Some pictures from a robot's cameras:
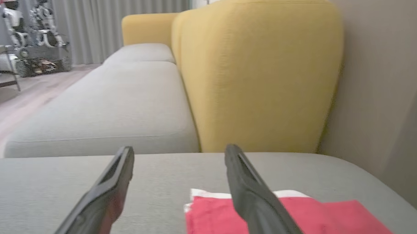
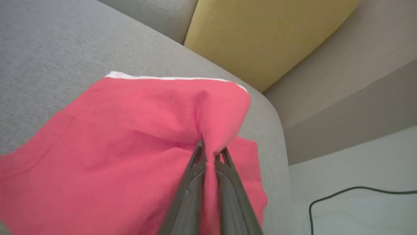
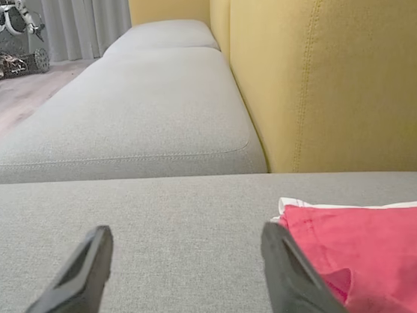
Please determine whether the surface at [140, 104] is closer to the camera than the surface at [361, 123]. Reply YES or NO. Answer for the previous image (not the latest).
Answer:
YES
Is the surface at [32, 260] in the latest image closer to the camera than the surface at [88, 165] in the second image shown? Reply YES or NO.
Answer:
NO
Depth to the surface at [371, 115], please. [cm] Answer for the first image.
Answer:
52.0 cm
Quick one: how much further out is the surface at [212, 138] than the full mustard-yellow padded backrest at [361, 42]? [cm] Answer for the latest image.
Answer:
16.1 cm
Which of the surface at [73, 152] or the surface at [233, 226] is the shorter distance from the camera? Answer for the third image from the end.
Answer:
the surface at [233, 226]
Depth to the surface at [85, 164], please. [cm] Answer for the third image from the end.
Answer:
39.9 cm
